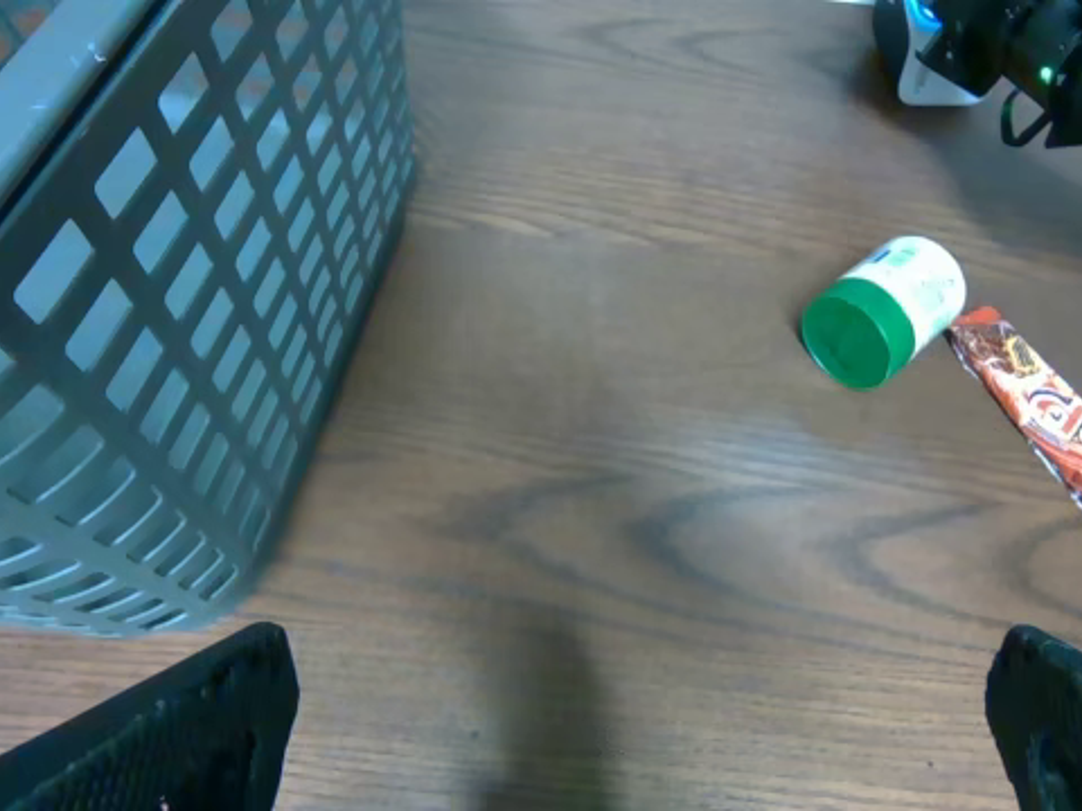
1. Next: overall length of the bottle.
Around 10.0 cm, longest side.
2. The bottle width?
I'd put it at 6.2 cm.
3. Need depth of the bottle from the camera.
It's roughly 42.1 cm from the lens.
